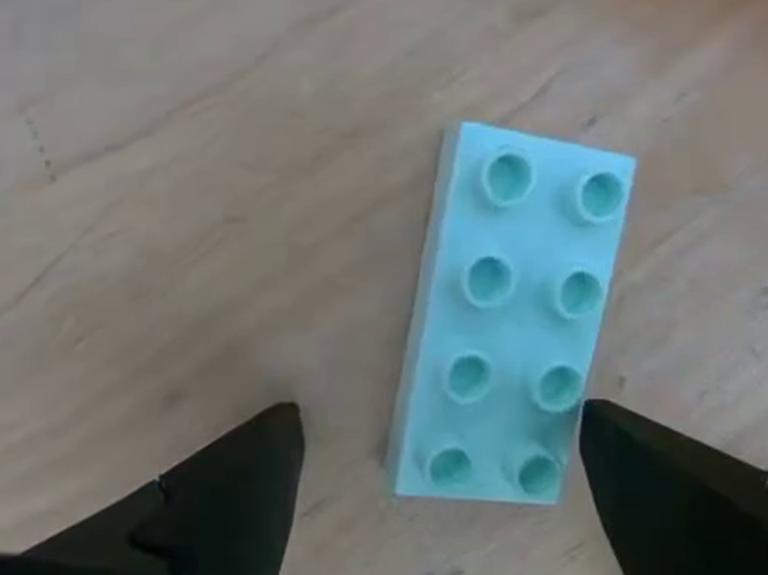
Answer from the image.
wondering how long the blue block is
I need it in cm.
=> about 6 cm
